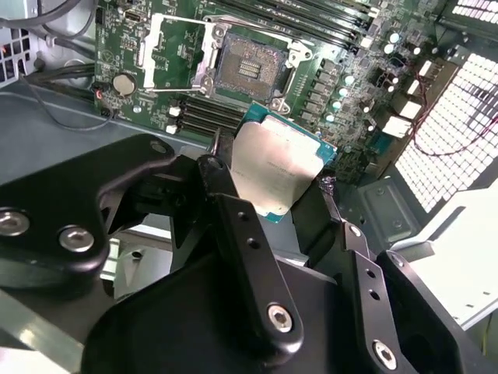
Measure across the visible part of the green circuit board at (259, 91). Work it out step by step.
Physical span ≈ 27.9 cm
Endpoints: (103, 91), (385, 91)
Apparent span = 385 - 103 = 282 px
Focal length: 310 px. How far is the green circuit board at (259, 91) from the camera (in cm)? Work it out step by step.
Distance from the camera = focal length · physical span / apparent span = 310 · 27.9 / 282 = 30.7 cm
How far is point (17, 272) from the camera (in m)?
0.06
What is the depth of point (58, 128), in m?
0.29
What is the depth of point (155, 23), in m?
0.23
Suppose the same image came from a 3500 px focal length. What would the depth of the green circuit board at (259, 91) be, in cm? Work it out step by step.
Distance from the camera = focal length · physical span / apparent span = 3500 · 27.9 / 282 = 346.3 cm
